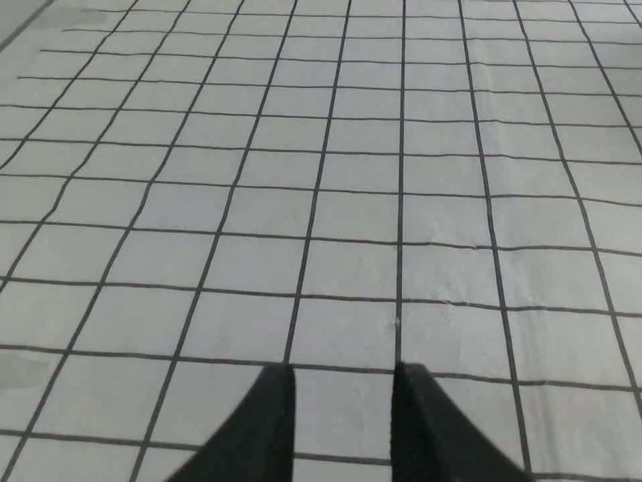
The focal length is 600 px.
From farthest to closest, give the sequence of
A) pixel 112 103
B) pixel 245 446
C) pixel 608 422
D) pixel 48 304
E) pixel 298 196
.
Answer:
pixel 112 103 > pixel 298 196 > pixel 48 304 > pixel 608 422 > pixel 245 446

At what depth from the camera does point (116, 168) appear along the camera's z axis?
1.193ft

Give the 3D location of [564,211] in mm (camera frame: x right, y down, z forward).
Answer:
(133, -16, 332)

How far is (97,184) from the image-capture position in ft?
1.154

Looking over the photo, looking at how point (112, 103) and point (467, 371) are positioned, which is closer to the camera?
point (467, 371)

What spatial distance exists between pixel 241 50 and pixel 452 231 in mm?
248

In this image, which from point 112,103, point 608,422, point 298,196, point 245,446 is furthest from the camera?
point 112,103

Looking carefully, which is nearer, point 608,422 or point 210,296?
point 608,422

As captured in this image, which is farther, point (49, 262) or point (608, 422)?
point (49, 262)

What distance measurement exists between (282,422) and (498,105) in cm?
36.1

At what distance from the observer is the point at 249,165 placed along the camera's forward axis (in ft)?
1.197

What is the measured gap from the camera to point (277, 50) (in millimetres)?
473

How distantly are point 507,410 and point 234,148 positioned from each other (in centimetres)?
22.4

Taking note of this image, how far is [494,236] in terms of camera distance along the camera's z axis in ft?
1.040

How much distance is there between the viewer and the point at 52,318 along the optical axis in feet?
0.916

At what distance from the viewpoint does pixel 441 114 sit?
1.324 feet

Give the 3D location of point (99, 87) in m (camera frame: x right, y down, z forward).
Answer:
(-0.158, -0.110, 0.434)

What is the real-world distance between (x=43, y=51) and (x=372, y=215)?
0.314 m

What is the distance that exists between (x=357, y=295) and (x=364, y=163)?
0.348 feet

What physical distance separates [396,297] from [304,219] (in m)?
0.073

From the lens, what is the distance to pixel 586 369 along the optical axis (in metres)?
0.258

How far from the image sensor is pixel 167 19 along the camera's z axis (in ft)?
1.693

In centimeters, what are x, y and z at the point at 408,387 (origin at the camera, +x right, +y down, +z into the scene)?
(1.5, 2.5, 10.3)
